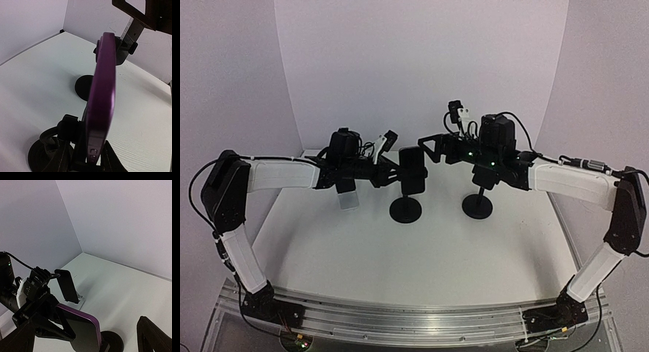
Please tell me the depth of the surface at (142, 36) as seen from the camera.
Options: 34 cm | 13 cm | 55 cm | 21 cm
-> 55 cm
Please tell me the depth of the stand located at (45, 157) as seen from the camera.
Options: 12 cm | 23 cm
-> 23 cm
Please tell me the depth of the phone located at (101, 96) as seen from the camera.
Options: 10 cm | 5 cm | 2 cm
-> 5 cm
